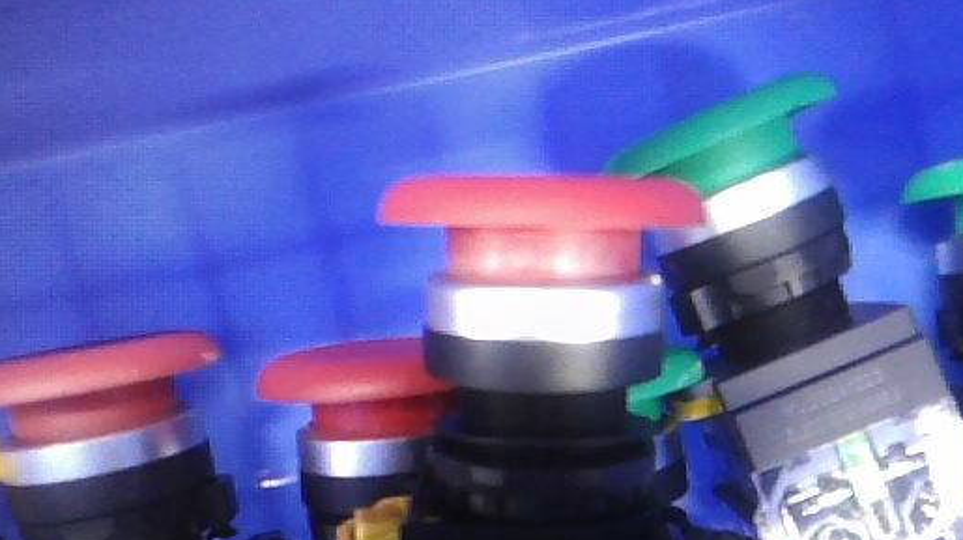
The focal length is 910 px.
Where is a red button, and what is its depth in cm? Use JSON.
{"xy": [71, 393], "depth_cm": 12.9}
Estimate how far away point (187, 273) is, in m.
0.162
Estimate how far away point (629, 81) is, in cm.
16.2
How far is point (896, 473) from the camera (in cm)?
14.3
